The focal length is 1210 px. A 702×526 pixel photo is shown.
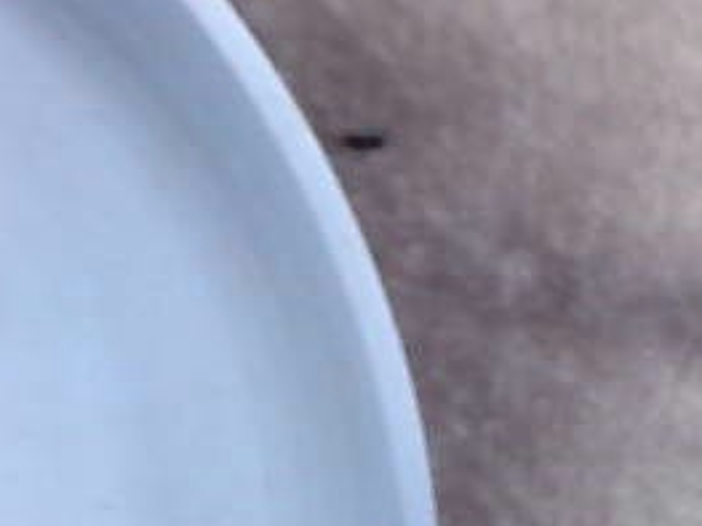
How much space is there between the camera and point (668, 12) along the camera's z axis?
0.143 metres

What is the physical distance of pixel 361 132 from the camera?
15.5 cm

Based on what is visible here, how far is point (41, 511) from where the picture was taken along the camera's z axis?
161 mm

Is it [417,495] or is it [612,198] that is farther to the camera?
[612,198]

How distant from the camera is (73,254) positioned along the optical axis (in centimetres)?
15.5

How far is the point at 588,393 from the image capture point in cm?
15.3

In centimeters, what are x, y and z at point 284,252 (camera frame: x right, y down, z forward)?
(-0.8, -0.1, 14.2)

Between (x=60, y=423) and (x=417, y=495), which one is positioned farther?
(x=60, y=423)

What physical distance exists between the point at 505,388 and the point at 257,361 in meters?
0.032

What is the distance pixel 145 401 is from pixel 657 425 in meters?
0.065

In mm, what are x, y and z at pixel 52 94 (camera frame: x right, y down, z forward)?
(-36, -20, 151)

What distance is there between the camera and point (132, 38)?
14.1 centimetres

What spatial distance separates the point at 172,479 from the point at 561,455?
5.0 centimetres

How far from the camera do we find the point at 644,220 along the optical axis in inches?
5.80

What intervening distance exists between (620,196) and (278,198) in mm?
43

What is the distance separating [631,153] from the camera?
146 mm

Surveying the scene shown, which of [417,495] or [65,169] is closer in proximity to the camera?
[417,495]

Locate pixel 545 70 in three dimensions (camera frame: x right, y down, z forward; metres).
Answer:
(0.024, -0.023, 0.148)

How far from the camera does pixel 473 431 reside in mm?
157
